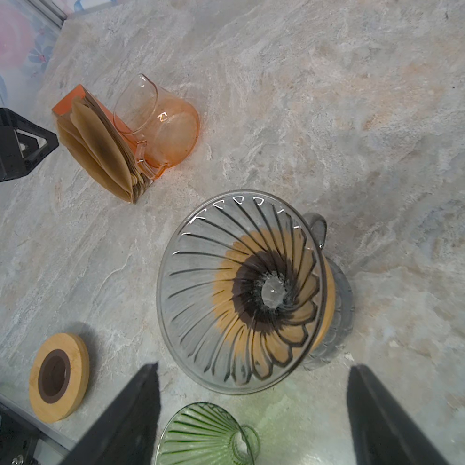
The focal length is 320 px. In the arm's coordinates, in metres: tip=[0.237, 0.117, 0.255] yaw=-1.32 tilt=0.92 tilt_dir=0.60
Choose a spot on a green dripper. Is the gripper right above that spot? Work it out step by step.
Green dripper: pixel (205, 447)
Spot straight below the gripper: (355, 349)
Error right in the image: about -0.142 m
Error up in the image: about -0.078 m
Image right, in the arm's axes = (cos(yaw), sin(yaw)) = (cos(-1.32), sin(-1.32)) = (0.248, -0.969)
Image up, in the arm's axes = (-sin(yaw), cos(yaw)) = (0.969, 0.248)
Move = error right * image right + error up * image up = -0.142 * (0.248, -0.969) + (-0.078) * (0.969, 0.248) = (-0.111, 0.118) m
Goal = tip + move = (0.237, 0.117) + (-0.111, 0.118) = (0.126, 0.235) m
Length of the move = sqrt((-0.111)^2 + 0.118^2) = 0.162 m
Lined up (within 0.02 m)? 0.162 >= 0.02, so no
